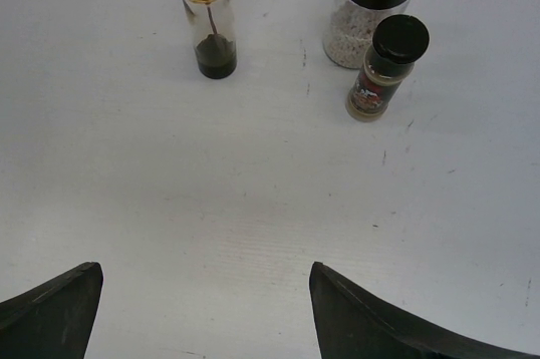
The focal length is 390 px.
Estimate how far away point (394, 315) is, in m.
0.09
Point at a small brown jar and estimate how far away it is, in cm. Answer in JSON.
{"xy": [399, 39], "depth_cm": 29.3}
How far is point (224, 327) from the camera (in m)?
0.36
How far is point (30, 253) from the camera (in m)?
0.40
